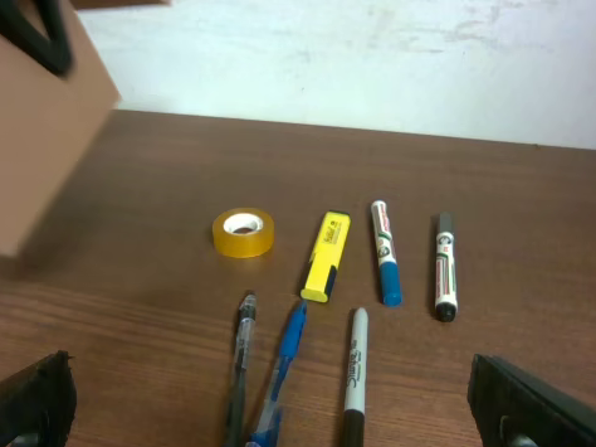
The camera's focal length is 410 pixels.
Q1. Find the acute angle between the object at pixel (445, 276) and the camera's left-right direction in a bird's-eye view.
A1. 75 degrees.

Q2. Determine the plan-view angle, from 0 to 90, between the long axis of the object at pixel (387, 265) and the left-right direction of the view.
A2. 87 degrees.

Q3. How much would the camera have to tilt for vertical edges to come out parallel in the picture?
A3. 36 degrees.

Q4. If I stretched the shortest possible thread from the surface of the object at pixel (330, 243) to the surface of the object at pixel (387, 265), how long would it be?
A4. 0.022m.

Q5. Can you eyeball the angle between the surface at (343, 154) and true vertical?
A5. 90 degrees.

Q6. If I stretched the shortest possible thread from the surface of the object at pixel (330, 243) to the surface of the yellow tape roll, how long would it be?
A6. 0.038m.

